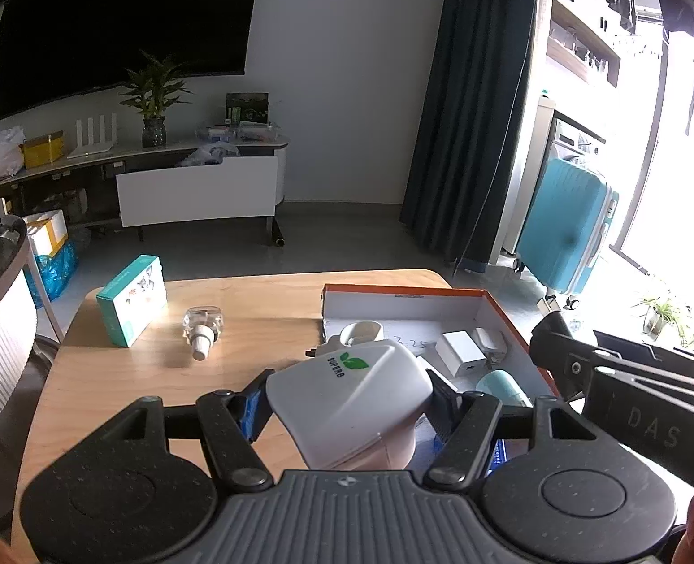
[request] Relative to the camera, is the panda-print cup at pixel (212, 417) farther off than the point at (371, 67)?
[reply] This image doesn't seem to have a panda-print cup in it.
[request] Where in the image can you see an orange-rimmed box?
[reply] (504, 315)
